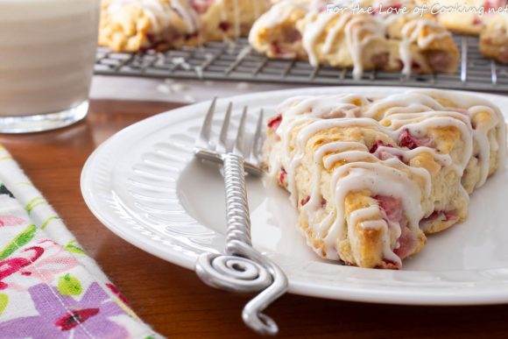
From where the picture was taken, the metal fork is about 44.5 cm away.
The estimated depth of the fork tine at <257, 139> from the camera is 59.7 cm.
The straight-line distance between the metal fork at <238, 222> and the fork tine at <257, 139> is 15.6 cm.
